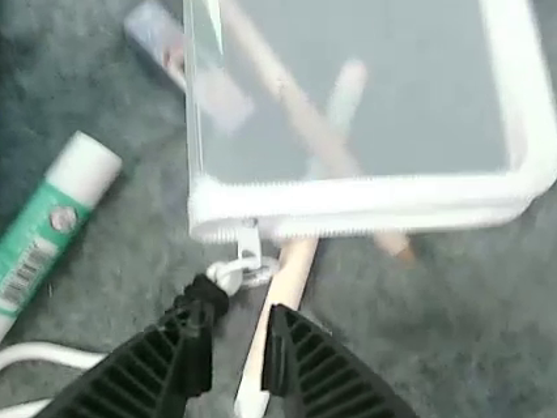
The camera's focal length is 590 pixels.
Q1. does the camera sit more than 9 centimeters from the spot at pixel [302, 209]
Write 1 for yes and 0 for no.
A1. 1

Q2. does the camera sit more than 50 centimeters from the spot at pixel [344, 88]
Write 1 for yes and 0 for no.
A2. 0

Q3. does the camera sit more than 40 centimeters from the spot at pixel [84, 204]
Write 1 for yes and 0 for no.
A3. 0

